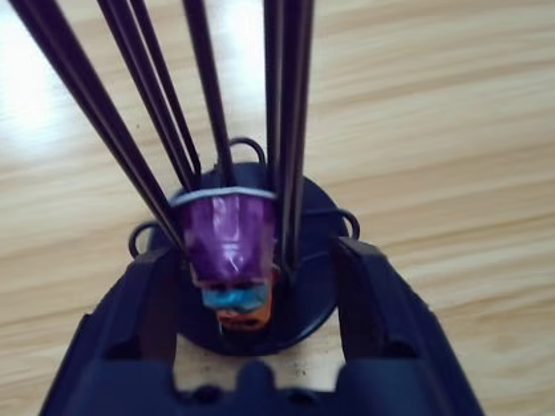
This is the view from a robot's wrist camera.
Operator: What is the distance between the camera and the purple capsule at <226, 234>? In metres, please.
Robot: 0.106 metres
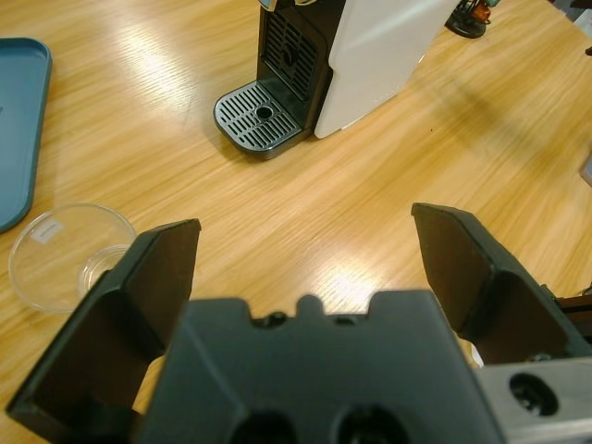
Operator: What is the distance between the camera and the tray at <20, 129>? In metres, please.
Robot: 0.267 metres
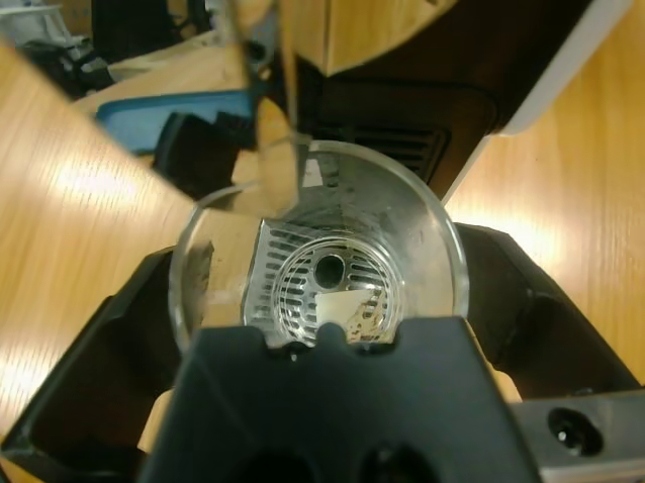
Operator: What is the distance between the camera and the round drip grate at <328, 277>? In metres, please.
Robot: 0.142 metres
